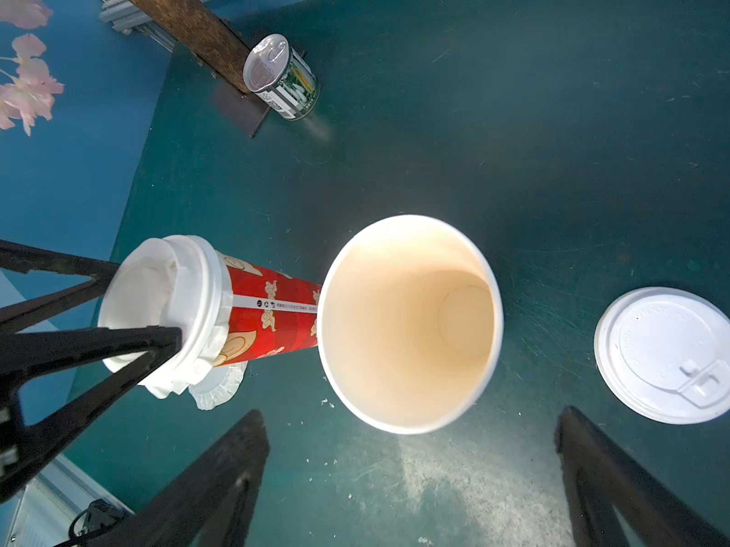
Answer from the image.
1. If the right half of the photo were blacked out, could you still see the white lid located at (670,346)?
No.
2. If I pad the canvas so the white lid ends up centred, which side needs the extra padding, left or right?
Right.
